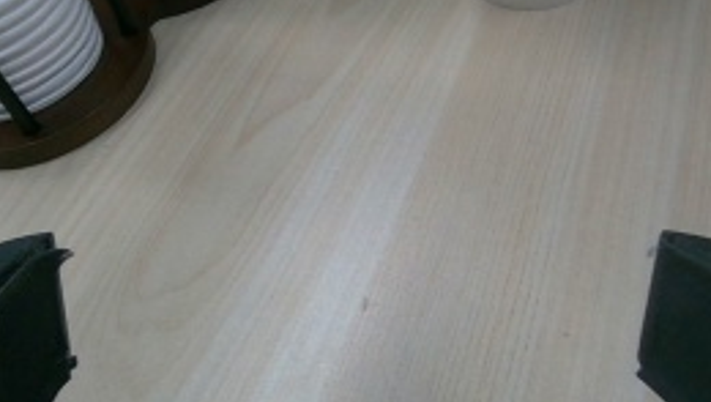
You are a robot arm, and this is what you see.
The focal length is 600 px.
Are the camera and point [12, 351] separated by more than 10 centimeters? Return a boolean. False
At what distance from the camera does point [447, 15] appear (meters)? 0.266 meters.
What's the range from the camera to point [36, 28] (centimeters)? 21.5 centimeters.
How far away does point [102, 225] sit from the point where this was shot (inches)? 8.3 inches.
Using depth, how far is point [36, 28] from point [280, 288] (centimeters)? 13.6 centimeters.
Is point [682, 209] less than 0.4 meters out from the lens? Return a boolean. True
